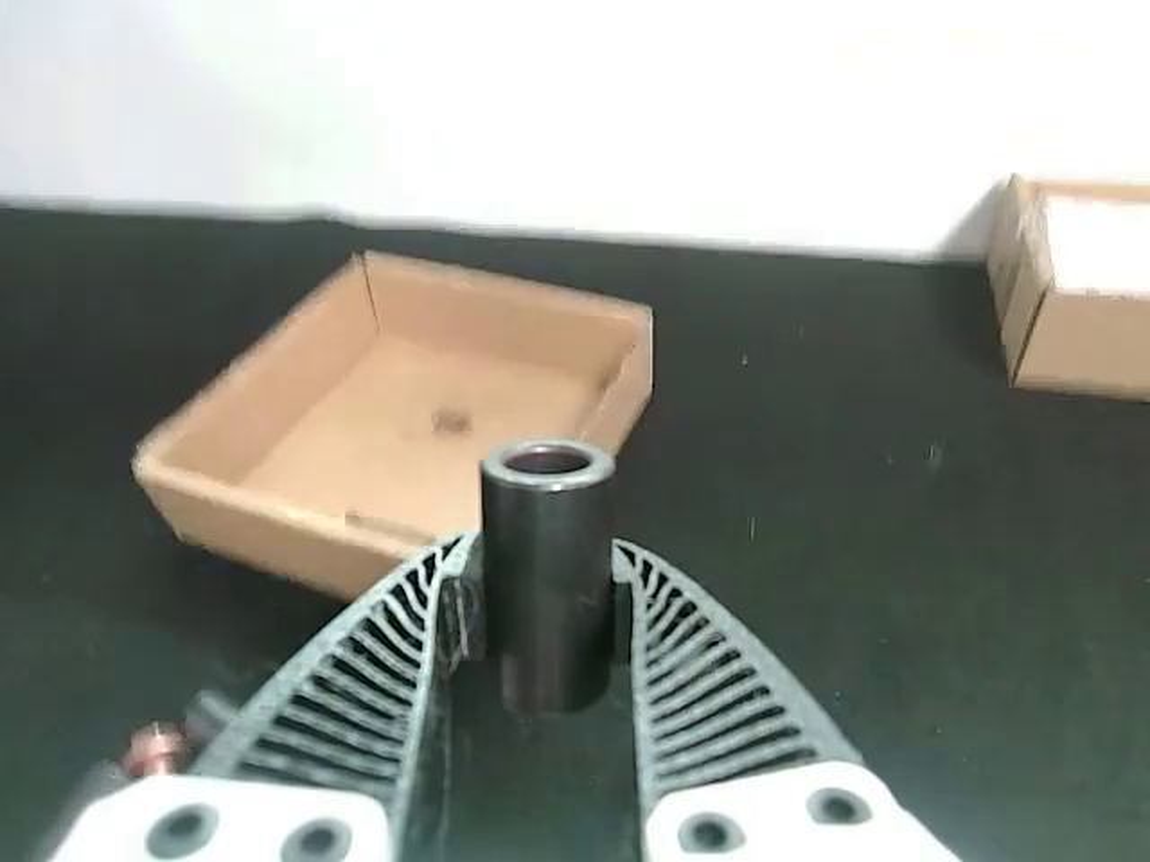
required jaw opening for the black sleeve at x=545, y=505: 1.9 centimetres
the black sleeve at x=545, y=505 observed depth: 11.2 centimetres
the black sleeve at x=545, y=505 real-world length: 4.1 centimetres
